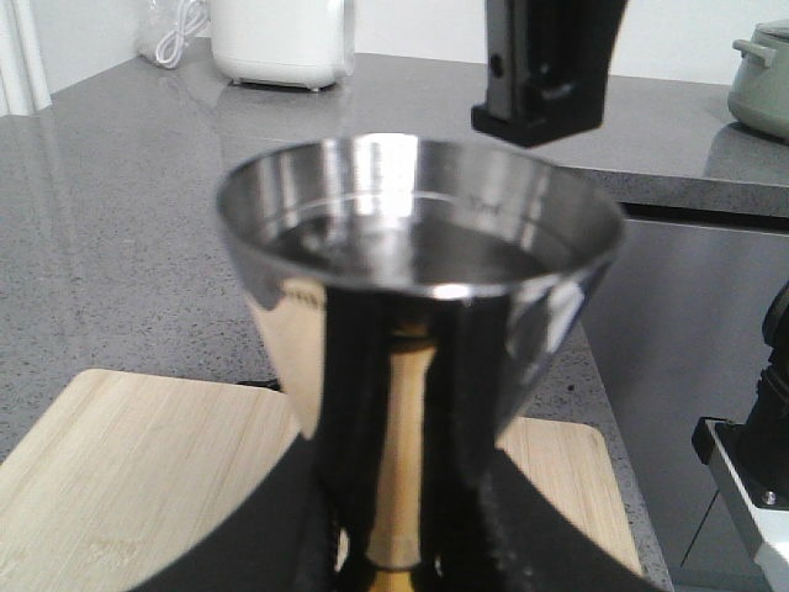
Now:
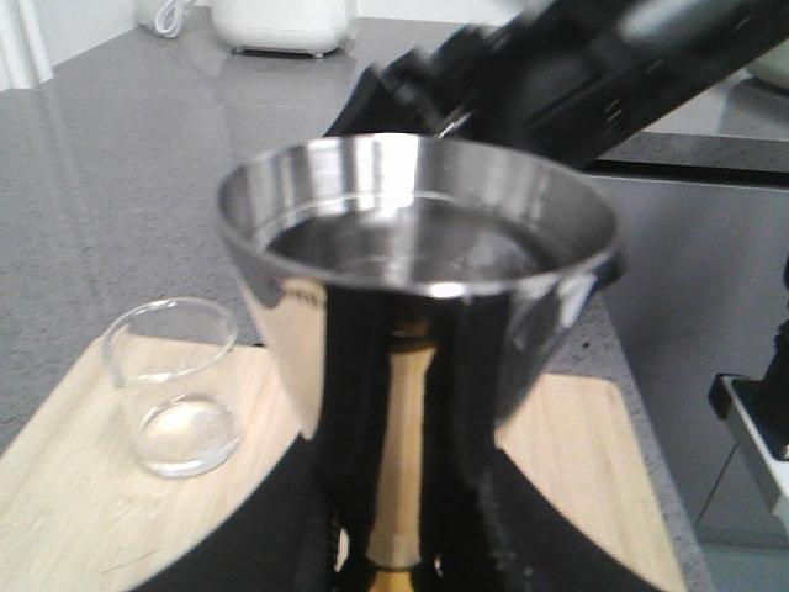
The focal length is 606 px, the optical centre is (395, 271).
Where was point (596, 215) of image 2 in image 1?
on the gripper
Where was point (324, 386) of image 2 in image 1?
on the gripper
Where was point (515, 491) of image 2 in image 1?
on the gripper
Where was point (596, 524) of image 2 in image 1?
hidden
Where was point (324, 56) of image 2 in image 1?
[321, 90]
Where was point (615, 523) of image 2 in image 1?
hidden
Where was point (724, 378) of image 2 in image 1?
[707, 421]
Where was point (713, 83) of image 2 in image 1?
moved
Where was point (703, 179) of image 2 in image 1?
[689, 221]
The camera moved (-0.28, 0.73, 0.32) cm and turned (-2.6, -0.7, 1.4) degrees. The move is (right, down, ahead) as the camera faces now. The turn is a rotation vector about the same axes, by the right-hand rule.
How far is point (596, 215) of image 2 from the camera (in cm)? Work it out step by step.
Same point in image 1: it moves with the camera, so can't triangulate
Depth by eye ≈ 8.5 cm
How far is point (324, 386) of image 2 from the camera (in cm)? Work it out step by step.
Same point in image 1: it moves with the camera, so can't triangulate
Depth by eye ≈ 6.7 cm
